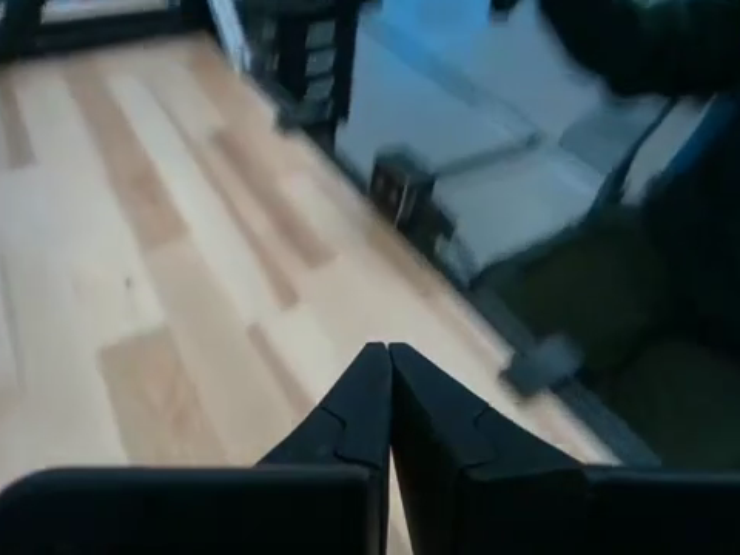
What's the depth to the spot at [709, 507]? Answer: Around 3.7 cm
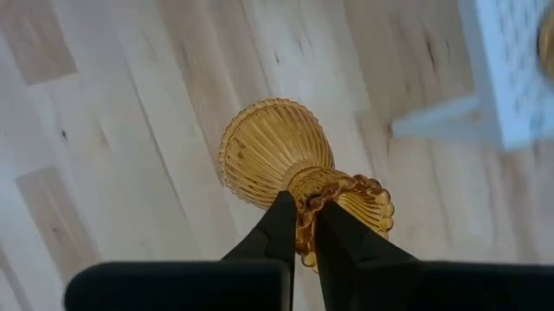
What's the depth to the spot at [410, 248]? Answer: Around 27.8 cm
